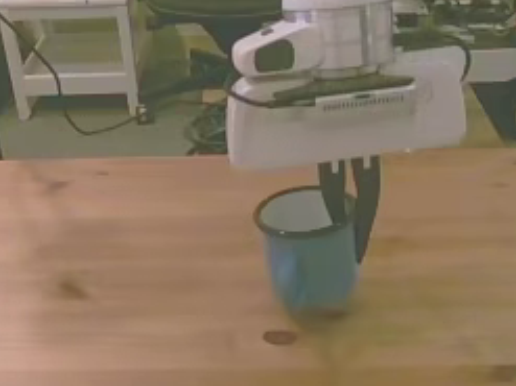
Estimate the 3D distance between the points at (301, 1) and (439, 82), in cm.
13.5
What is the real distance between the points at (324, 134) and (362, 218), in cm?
8.6
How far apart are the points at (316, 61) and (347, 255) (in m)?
0.18
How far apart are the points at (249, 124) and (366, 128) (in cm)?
9.8
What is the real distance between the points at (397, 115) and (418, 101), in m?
0.02
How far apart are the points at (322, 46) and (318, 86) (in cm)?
3.9
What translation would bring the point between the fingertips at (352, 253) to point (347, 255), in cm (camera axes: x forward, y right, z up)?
-1.2, -0.5, -0.1
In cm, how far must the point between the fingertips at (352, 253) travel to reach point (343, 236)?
2.6
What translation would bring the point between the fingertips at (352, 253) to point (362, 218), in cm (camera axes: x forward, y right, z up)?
-2.2, 0.6, 3.2
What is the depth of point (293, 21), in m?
0.64
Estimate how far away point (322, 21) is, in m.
0.62
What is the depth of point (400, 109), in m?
0.68
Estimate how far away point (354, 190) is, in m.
0.70
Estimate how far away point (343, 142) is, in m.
0.68
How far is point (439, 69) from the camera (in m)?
0.67
